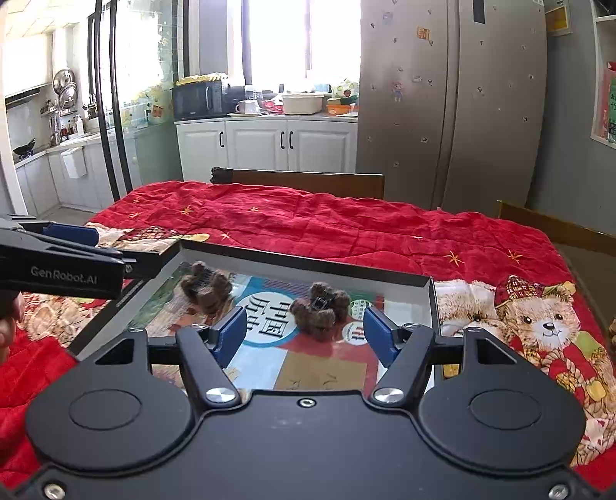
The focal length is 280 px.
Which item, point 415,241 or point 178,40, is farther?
point 178,40

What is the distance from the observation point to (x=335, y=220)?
0.47m

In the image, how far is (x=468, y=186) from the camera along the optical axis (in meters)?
1.18

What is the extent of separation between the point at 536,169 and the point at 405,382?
5.148 feet

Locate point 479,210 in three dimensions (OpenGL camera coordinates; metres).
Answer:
(0.845, 0.154, -1.211)

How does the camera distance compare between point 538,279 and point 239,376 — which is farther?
point 538,279

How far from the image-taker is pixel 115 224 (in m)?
0.48

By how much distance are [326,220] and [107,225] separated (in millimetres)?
436

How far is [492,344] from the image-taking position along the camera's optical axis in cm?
7.2

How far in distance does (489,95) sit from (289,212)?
44.38 inches

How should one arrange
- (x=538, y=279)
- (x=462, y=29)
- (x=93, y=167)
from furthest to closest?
(x=93, y=167) > (x=462, y=29) > (x=538, y=279)

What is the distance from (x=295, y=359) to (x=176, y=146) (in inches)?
89.73

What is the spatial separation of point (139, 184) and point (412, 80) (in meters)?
1.91

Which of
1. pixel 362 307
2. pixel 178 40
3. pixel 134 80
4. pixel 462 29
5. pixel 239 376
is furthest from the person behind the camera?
pixel 178 40

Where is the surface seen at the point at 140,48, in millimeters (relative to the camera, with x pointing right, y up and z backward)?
(-1197, 1403, -1462)

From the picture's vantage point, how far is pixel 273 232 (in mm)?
445

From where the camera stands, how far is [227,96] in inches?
69.04

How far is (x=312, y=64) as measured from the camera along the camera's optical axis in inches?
72.24

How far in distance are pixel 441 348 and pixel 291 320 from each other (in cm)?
21.3

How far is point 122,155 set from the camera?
155.8 cm

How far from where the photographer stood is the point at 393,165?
126.5 centimetres

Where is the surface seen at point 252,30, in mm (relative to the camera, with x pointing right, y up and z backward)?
(-421, 1670, -1794)

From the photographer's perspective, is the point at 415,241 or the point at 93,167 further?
the point at 93,167
